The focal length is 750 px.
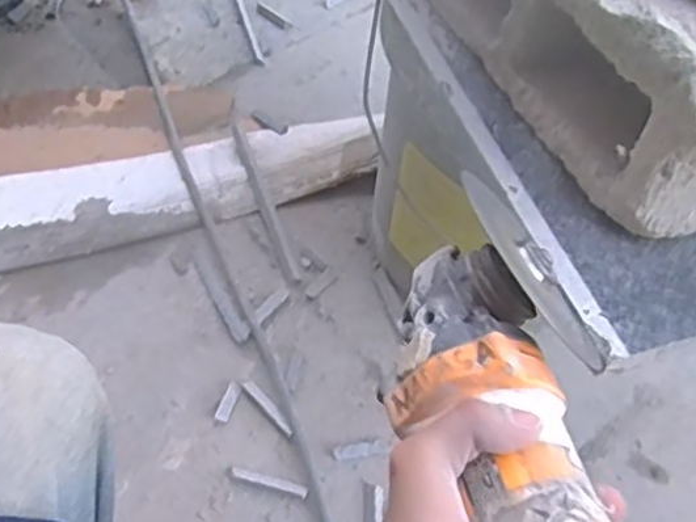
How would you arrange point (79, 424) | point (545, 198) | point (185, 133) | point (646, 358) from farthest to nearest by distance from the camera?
point (185, 133) → point (646, 358) → point (545, 198) → point (79, 424)

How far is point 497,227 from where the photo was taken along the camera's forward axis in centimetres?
35.4

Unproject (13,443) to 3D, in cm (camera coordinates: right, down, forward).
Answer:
(-13.2, 7.2, 28.9)

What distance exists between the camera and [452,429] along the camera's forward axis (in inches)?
11.46

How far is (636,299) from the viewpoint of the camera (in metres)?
0.391

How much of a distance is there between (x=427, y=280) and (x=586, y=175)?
121mm

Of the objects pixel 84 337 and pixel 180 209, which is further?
pixel 180 209

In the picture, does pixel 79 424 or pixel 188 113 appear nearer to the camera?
pixel 79 424

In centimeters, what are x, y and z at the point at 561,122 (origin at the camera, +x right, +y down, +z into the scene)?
(11.9, -7.7, 42.9)

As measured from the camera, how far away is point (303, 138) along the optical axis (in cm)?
86.6

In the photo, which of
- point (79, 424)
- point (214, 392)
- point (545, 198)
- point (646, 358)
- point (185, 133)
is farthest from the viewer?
point (185, 133)

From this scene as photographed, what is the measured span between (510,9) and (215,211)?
44.6 cm

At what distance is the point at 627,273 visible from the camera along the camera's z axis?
40.0 centimetres

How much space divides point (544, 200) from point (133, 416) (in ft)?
1.424

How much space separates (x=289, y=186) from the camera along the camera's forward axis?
2.739 ft

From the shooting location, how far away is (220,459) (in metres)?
0.664

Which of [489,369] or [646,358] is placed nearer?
[489,369]

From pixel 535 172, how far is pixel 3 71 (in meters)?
0.733

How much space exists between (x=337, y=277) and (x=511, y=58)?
37.6 cm

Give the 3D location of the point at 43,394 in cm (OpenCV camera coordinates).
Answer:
(-12.5, 5.5, 30.2)

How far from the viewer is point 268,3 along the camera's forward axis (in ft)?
3.390

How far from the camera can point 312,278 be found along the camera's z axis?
77.8 centimetres

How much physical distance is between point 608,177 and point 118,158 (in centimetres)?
58.8
